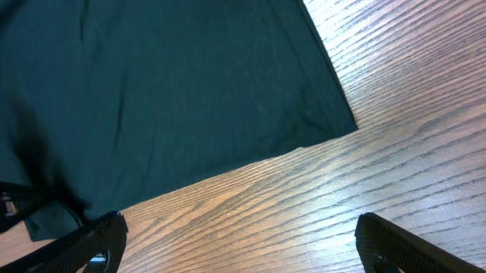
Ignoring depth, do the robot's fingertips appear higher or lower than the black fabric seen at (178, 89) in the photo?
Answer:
Lower.
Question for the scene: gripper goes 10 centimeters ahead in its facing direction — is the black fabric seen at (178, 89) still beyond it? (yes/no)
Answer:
Yes.
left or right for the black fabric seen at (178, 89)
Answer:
Left.
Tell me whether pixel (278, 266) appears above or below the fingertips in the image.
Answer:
Below.
